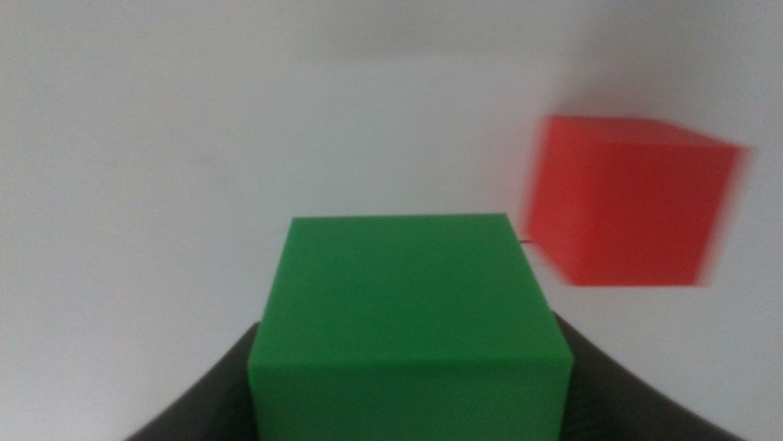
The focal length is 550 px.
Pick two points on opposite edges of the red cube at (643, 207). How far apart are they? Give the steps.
Actual size ≈ 6.5 cm
Endpoints: (531, 187), (717, 221)
Size in pixels = √((717 - 531)² + (221 - 187)²) = 189 px
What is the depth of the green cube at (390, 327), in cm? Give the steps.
Actual size ≈ 5.5 cm
Endpoints: (259, 327), (558, 327)
Size in pixels = 558 - 259 = 299 px
Distance = focal length × actual size / size in pixels = 550 × 5.5 / 299 = 10.1 cm
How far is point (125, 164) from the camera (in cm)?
19.9
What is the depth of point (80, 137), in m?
0.194
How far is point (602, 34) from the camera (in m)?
0.207
